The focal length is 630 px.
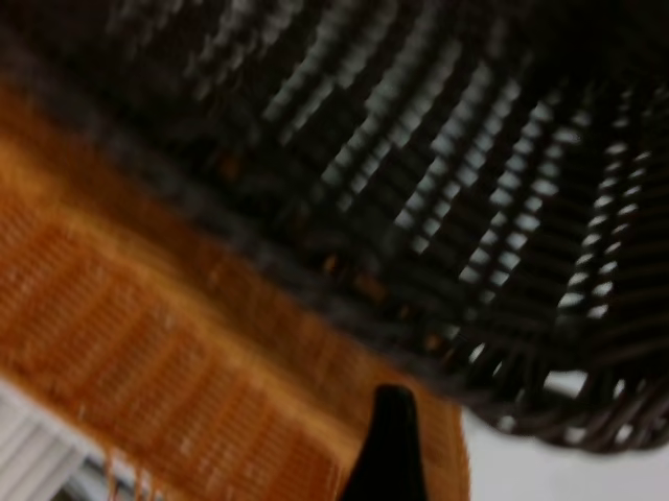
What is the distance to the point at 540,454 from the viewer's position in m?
0.348

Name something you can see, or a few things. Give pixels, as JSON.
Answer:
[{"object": "black weave", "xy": [440, 158]}, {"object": "brown basket", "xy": [157, 344]}]
